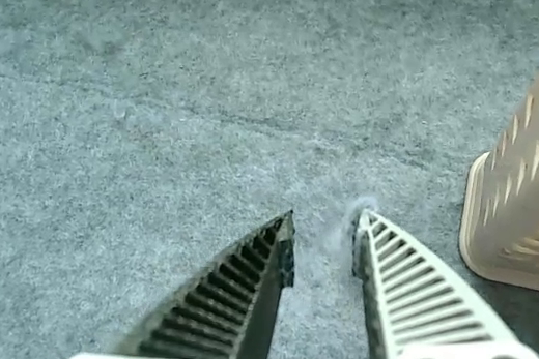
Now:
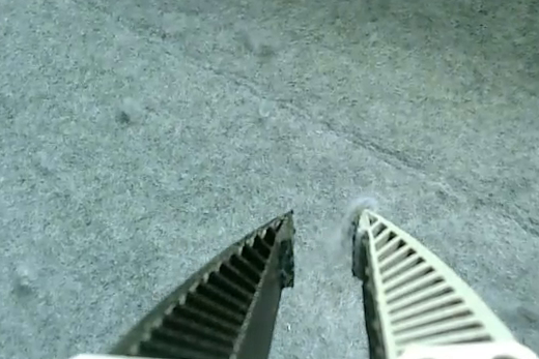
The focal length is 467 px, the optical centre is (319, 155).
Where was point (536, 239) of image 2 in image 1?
[416, 170]
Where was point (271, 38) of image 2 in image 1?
[111, 33]
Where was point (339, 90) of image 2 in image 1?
[195, 70]
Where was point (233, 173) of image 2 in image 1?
[102, 185]
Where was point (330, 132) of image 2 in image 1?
[194, 117]
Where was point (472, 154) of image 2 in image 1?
[341, 102]
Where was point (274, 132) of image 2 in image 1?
[136, 132]
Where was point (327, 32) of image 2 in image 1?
[170, 12]
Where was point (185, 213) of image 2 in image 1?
[57, 243]
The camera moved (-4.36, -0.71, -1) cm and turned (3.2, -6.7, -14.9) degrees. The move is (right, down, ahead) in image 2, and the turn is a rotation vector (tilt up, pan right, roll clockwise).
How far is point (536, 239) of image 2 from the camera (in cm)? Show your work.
Same point in image 1: (416, 170)
Lens distortion: small
With the camera's turn undone = (416, 170) rotated by (-3.2, 6.7, 14.9) degrees = (464, 229)
Parallax in x = 464 - 536 = -72 px
Pixels from centre = 464 - 319 = 145 px
Depth = (focal length × move right - pixels from centre × move ahead) / parallax = (467 × (-4.36) - 145 × (-1)) / (-72) = (-2036.12 - (-145)) / (-72) = -1891.12 / (-72) = 26.3 cm
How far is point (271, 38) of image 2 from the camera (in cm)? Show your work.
Same point in image 1: (111, 33)
Lens distortion: small
With the camera's turn undone = (111, 33) rotated by (-3.2, 6.7, 14.9) degrees = (208, 25)
Parallax in x = 208 - 271 = -63 px
Pixels from centre = 208 - 319 = -111 px
Depth = (focal length × move right - pixels from centre × move ahead) / parallax = (467 × (-4.36) - (-111) × (-1)) / (-63) = (-2036.12 - 111) / (-63) = -2147.12 / (-63) = 34.1 cm
